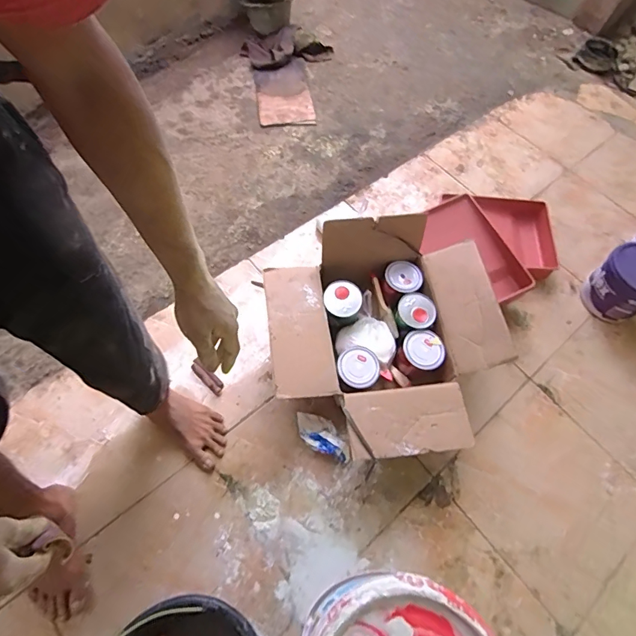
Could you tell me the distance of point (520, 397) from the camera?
122.0 centimetres

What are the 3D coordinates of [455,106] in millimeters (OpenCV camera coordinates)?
(586, -909, 1748)

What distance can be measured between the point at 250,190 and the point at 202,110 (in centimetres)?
47.5

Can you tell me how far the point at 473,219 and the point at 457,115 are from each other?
0.673 metres

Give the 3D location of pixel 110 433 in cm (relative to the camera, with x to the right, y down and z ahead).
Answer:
(-50.8, 27.5, 110.8)

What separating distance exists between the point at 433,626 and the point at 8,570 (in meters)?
0.569

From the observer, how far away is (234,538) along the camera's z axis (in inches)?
40.87

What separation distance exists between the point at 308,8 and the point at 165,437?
6.888 feet

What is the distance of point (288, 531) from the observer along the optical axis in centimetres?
104.9

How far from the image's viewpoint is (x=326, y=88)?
1.753m

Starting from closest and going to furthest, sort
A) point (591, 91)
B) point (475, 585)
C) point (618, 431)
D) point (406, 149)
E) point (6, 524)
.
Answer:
point (6, 524) → point (475, 585) → point (618, 431) → point (406, 149) → point (591, 91)

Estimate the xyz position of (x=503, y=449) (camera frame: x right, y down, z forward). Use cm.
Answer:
(47.9, 32.9, 115.9)

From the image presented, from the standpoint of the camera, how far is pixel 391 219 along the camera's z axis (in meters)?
1.105

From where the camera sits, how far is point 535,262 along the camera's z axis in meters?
1.367

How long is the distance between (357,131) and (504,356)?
1.071 metres

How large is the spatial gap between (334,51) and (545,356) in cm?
161.9

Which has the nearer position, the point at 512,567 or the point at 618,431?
the point at 512,567

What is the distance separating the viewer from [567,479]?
1.140m

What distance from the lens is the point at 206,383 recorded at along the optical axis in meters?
1.171

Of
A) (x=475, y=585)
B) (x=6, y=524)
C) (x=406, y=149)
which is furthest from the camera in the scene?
(x=406, y=149)

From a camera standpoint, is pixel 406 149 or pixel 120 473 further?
pixel 406 149

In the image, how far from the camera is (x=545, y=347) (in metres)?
1.292

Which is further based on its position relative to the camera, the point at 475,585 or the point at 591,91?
the point at 591,91
